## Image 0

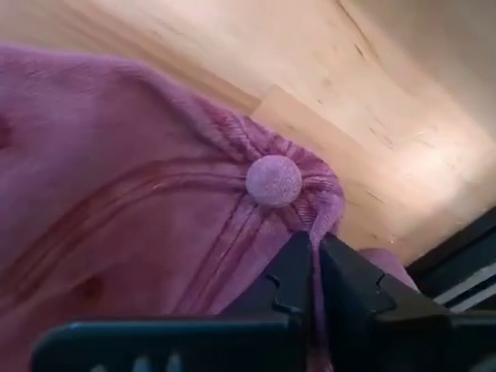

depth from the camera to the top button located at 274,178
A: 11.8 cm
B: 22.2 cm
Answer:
A
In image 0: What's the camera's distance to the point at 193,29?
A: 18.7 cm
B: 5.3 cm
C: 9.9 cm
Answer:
C
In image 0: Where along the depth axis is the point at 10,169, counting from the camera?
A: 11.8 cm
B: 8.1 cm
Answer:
A
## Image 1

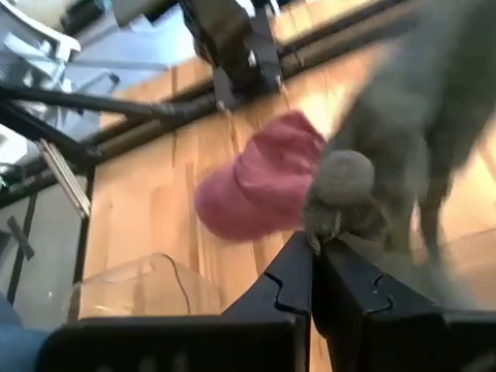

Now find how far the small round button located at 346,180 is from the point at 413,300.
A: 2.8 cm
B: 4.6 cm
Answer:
B
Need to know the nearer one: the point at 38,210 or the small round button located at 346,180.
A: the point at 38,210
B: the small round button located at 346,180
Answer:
B
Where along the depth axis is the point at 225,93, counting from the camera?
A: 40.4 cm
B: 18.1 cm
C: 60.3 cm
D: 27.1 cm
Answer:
C
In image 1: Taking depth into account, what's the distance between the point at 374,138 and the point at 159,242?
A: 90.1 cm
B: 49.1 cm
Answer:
B
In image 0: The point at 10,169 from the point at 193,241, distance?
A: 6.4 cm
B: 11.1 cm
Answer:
A
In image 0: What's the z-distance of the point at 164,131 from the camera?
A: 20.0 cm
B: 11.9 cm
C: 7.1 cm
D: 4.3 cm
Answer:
B
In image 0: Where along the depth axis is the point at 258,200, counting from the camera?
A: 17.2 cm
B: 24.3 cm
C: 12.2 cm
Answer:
C
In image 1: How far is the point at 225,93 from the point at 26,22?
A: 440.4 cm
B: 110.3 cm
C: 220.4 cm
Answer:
C
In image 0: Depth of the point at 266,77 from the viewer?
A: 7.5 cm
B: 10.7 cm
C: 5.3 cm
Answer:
B
